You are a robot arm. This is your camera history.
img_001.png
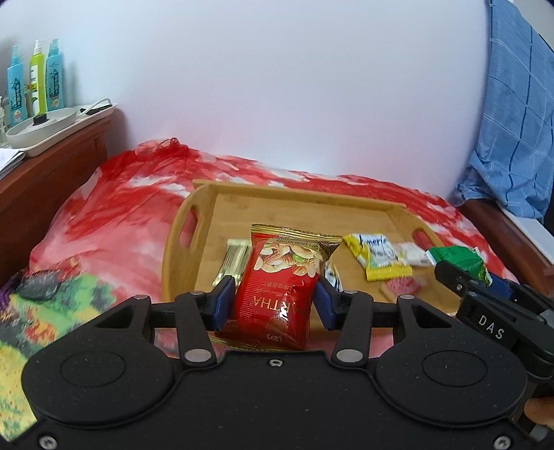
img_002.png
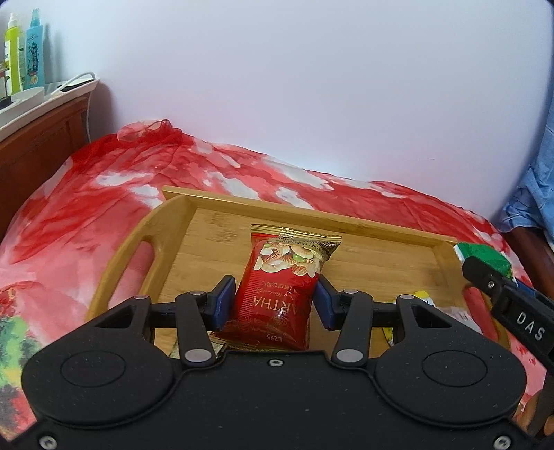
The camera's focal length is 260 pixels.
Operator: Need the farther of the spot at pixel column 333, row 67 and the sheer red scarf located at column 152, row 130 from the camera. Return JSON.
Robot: {"result": "sheer red scarf located at column 152, row 130"}
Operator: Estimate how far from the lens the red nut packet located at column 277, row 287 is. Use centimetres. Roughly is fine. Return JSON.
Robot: {"result_cm": 12}
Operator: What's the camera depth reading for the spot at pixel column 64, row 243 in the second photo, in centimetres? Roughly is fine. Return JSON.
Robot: {"result_cm": 21}
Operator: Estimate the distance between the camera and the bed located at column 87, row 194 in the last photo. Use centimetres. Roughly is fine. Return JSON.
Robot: {"result_cm": 29}
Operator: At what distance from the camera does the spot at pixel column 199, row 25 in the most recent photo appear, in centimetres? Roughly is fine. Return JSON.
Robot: {"result_cm": 33}
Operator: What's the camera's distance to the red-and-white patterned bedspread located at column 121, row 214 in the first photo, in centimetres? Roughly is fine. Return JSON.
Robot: {"result_cm": 34}
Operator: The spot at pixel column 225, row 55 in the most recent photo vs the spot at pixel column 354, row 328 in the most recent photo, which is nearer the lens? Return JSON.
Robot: {"result": "spot at pixel column 354, row 328 in the most recent photo"}
